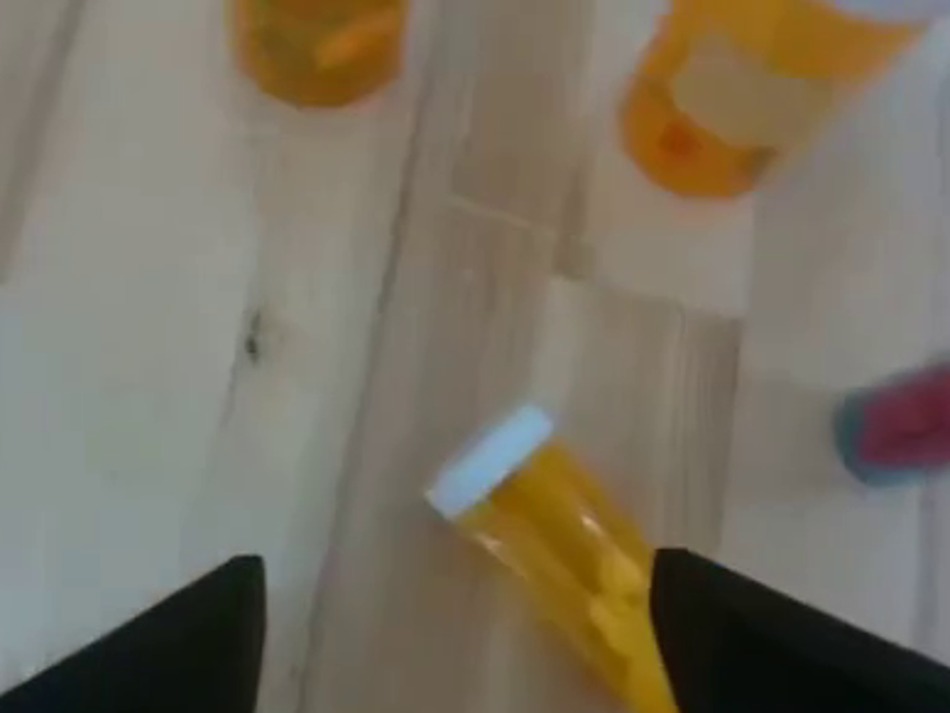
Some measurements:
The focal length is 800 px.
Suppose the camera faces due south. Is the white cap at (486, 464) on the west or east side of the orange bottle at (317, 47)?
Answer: west
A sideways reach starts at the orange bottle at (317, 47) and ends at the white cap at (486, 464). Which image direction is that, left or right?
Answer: right
